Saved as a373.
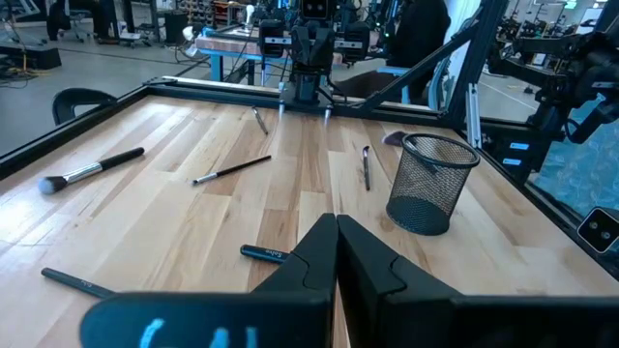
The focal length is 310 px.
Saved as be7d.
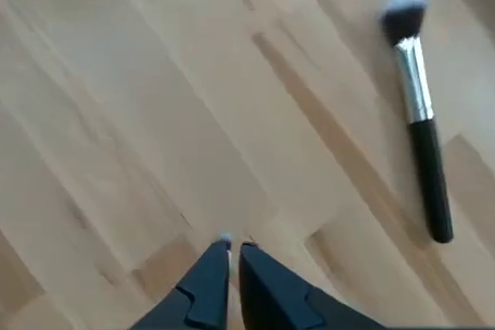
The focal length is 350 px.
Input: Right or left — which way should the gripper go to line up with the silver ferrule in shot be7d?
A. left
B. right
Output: B. right
